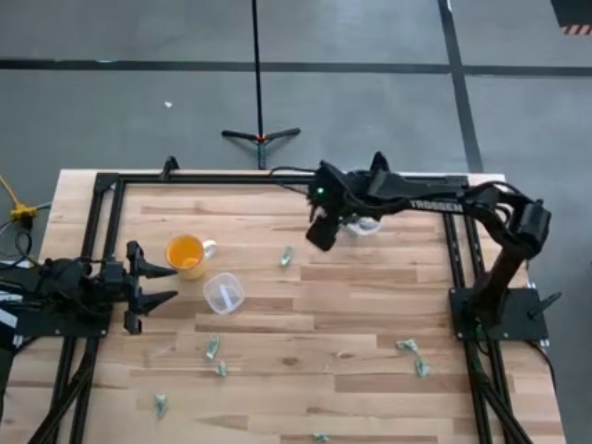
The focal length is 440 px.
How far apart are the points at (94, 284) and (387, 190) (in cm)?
57.8
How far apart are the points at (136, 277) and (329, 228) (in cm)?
41.7
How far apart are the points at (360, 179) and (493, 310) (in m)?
0.400
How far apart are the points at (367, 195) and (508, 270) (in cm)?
29.2
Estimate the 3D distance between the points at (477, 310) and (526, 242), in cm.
28.0
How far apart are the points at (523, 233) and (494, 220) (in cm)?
4.7
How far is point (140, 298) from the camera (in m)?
0.835
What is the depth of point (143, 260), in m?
0.871
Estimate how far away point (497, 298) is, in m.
0.889
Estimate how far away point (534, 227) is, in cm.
69.2
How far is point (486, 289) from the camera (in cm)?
89.2
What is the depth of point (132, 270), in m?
0.871
